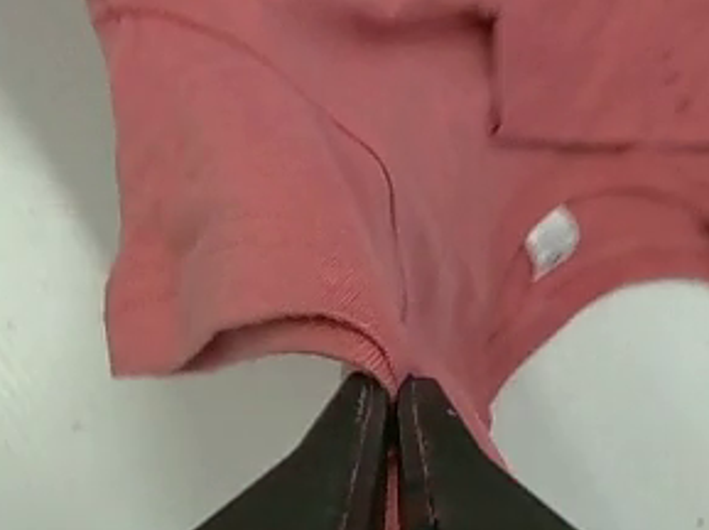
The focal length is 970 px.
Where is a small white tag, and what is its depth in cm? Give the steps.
Position in the image: (550, 241)
Opposite edges: (531, 262), (574, 218)
Size in the image = √((574 - 531)² + (262 - 218)²) = 62 px
True size ≈ 2.9 cm
Depth = focal length × true size / size in the image = 970 × 2.9 / 62 = 45.4 cm
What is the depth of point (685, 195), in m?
0.458
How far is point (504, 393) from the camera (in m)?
0.472
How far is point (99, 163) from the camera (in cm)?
43.8
